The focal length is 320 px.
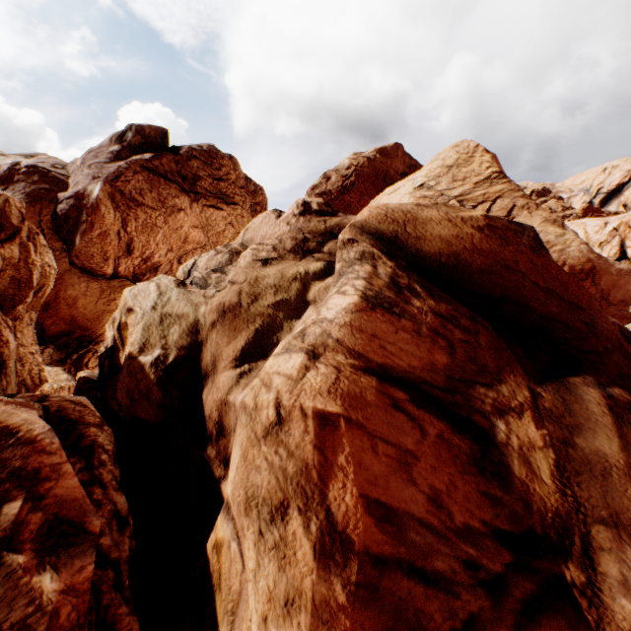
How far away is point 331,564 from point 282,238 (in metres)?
8.57

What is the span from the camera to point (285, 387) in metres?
4.05

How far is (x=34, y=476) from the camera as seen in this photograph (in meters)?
3.73

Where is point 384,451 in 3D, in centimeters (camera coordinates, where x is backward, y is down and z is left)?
(-380, 163, -82)

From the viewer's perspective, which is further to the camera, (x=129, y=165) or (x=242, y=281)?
(x=129, y=165)

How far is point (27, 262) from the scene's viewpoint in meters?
9.24

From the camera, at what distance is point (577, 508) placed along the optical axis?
4.34m

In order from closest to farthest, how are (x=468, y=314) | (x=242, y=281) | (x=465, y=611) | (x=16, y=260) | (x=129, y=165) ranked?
(x=465, y=611) → (x=468, y=314) → (x=242, y=281) → (x=16, y=260) → (x=129, y=165)

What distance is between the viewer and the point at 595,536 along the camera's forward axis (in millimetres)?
4117

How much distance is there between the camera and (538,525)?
438 centimetres

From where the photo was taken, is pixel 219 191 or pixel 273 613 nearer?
pixel 273 613

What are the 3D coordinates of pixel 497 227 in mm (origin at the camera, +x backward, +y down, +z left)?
(-6918, -1935, -3989)

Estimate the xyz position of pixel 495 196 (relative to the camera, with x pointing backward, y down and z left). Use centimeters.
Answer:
(-3359, -1265, -1916)

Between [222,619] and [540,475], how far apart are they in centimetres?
519

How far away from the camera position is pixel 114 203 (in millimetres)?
23641

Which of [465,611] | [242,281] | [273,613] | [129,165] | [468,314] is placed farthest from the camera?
[129,165]

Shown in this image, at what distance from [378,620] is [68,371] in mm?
23460

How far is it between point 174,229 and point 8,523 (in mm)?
26272

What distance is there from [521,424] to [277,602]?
14.1ft

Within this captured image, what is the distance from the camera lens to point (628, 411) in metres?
5.22

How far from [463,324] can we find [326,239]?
532cm

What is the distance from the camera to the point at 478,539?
12.7 feet

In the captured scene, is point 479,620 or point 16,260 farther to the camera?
point 16,260
